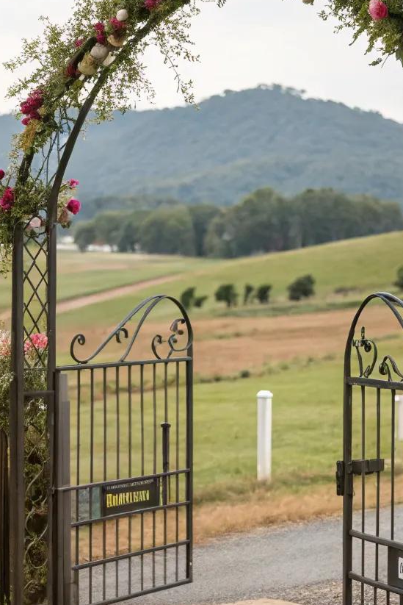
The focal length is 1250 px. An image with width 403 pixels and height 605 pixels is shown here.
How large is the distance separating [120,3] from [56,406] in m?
2.55

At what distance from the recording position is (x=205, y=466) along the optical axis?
17883 millimetres

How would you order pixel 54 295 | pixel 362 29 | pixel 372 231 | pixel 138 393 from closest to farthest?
pixel 362 29 < pixel 54 295 < pixel 138 393 < pixel 372 231

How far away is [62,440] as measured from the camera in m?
8.12

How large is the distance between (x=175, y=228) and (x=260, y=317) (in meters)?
10.1

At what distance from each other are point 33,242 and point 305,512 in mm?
5347

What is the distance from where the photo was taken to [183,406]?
23.7m

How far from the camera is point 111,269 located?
139 ft

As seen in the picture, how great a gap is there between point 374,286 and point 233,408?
17.3 meters

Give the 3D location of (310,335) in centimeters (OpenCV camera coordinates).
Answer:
(283, 86, 3235)

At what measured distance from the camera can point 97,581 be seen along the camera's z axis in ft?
32.2

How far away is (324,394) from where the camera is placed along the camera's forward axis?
82.6 feet

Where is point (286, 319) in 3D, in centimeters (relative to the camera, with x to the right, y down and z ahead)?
(241, 48, 3530)

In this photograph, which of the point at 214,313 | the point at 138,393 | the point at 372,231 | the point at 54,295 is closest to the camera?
the point at 54,295

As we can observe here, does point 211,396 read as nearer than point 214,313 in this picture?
Yes

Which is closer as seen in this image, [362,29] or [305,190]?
[362,29]

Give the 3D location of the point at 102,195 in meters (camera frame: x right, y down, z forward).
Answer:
(-3.79, -4.07, 47.95)

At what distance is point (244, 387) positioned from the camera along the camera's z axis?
1050 inches

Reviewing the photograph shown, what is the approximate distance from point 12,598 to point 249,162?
174 ft

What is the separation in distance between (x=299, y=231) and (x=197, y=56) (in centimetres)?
4065

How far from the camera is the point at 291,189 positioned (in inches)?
2150

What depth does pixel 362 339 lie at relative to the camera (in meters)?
6.33

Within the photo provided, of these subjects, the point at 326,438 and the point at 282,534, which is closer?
the point at 282,534
